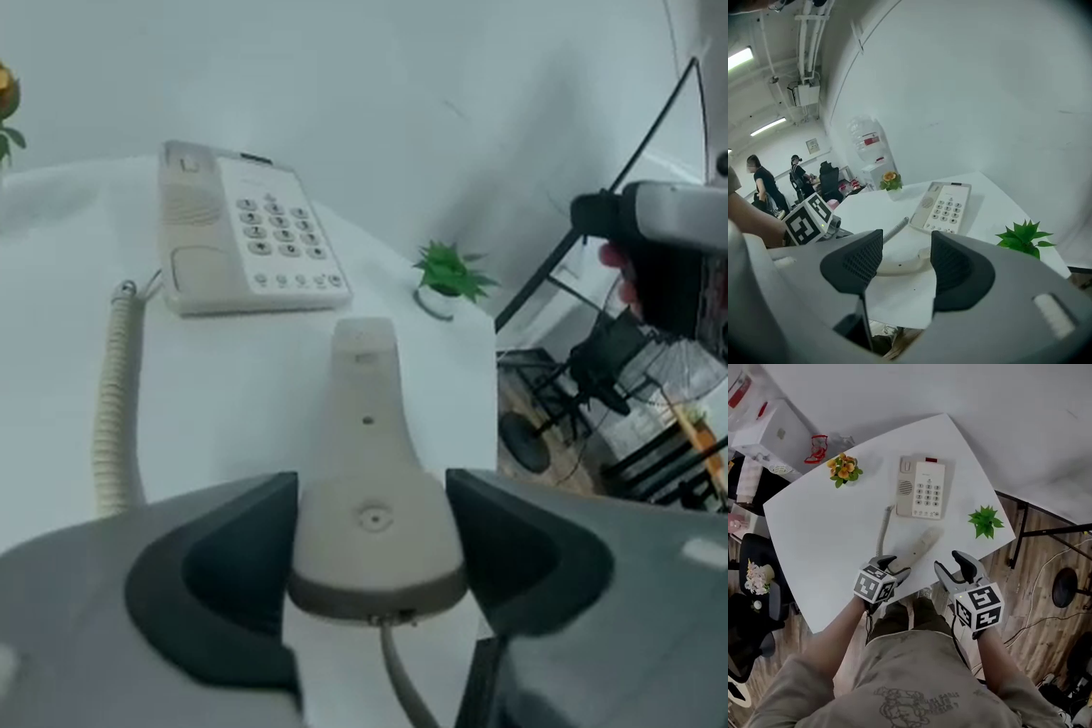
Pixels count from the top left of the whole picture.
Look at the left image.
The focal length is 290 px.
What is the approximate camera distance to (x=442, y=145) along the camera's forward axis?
23.79 inches

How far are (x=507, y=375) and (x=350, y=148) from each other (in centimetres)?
181.8

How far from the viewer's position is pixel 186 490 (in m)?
0.128

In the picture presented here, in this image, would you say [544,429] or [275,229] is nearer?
[275,229]

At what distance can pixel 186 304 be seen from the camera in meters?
0.176

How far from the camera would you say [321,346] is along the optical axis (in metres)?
0.236

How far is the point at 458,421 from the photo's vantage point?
253mm

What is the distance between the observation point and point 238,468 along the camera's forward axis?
0.149 meters

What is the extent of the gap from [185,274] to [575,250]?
3.221ft

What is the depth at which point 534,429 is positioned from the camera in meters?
1.579

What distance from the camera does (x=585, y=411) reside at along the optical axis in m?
2.161

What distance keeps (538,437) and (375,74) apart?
5.862 feet

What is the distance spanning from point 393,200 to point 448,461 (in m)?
0.701

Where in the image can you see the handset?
[367,450]

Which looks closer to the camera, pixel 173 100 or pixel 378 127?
pixel 173 100

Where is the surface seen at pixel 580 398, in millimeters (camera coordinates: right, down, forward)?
(1376, 252, 1602)

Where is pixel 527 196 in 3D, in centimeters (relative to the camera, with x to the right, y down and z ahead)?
(60.3, -59.9, 86.7)

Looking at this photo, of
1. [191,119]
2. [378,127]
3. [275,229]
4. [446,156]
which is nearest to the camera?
[275,229]
